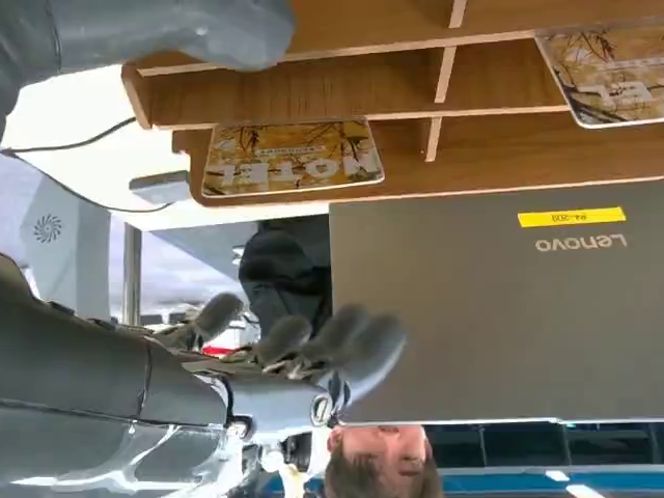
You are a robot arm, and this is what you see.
Taking depth into account, the point at [560, 46] and the point at [641, 381] are 22.4 centimeters apart.
The depth at the point at [433, 291] is 31.3 centimeters.
Measured point to point, the point at [340, 166] and the point at [433, 291] are 19.7 centimeters apart.
The vector from the point at [258, 92] to the point at [587, 312] has a length of 25.4 centimeters.
Looking at the point at [50, 246] and the point at [258, 92], the camera sits closer to the point at [258, 92].
The depth of the point at [641, 381] is 27.4 centimeters.
